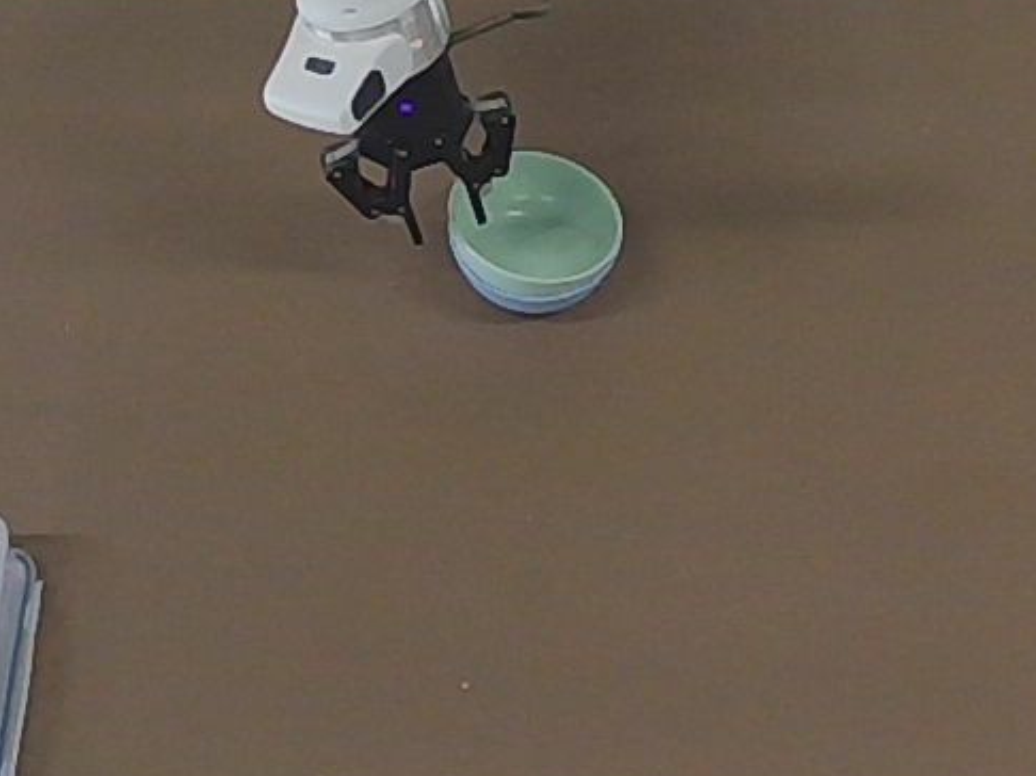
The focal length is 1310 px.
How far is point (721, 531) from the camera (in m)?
0.932
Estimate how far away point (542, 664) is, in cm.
87.7
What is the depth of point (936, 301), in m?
1.048
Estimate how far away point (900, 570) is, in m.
0.920
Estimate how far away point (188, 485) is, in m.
0.946
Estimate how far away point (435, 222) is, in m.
1.086
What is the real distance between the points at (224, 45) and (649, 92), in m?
0.390
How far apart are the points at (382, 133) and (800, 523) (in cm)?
40.8
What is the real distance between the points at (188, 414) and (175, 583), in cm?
13.1
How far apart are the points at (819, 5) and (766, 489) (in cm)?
51.2
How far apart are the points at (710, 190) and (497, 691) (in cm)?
45.6
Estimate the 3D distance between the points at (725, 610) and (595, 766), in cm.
13.9
